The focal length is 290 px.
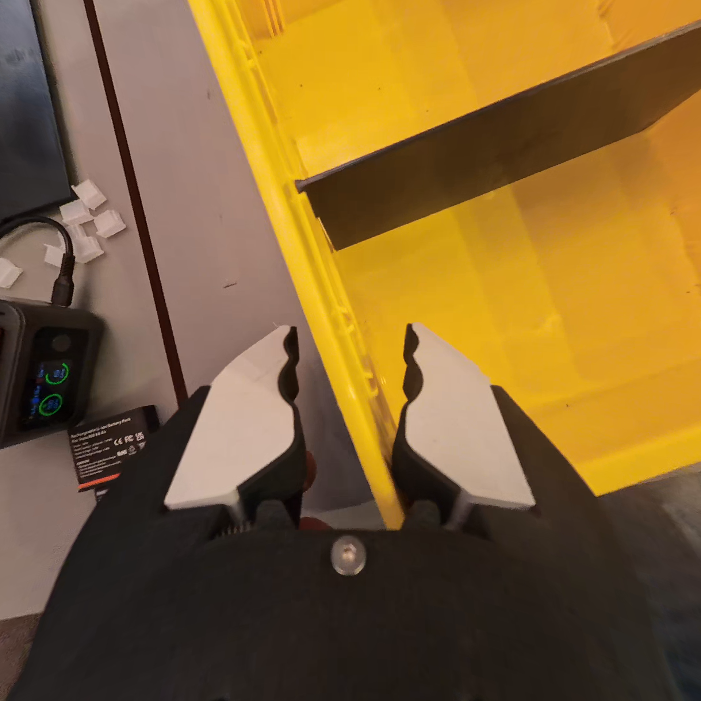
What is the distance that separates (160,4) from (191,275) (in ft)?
0.529

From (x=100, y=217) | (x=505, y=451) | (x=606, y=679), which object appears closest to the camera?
(x=606, y=679)

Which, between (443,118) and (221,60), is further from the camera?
(443,118)

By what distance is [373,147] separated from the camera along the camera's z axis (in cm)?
16.4

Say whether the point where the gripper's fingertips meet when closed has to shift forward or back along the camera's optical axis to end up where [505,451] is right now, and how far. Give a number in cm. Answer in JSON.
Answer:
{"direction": "back", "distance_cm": 7.2}

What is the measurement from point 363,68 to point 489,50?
0.227ft

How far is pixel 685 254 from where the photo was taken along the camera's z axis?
0.154m

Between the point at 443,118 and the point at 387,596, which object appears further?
the point at 443,118

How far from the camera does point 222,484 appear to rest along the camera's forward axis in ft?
0.208

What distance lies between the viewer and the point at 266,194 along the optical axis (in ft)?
0.271

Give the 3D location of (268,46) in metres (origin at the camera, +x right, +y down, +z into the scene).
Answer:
(-0.046, -0.171, 0.166)

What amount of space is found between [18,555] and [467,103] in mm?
392

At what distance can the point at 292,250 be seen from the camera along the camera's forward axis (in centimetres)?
8.1

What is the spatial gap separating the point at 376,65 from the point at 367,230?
97mm

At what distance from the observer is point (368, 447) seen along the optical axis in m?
0.082

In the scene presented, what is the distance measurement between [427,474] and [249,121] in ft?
0.350

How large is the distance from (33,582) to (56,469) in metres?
0.076

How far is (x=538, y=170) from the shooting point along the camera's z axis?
0.511ft

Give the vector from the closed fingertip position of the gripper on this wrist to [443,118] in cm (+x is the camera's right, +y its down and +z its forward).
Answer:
(5.1, -11.8, 2.0)

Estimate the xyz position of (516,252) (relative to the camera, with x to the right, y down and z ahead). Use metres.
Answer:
(0.090, -0.053, 0.160)

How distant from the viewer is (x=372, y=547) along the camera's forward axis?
5.0 cm

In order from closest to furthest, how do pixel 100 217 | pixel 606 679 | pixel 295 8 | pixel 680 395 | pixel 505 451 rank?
pixel 606 679 → pixel 505 451 → pixel 680 395 → pixel 295 8 → pixel 100 217

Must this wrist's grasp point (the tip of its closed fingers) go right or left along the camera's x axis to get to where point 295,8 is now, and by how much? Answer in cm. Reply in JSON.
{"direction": "left", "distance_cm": 3.0}

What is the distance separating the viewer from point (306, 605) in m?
0.043

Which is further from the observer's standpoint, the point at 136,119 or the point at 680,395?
the point at 136,119

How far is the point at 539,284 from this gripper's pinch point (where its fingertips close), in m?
0.107

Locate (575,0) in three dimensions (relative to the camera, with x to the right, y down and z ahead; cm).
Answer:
(12.0, -18.7, 15.7)
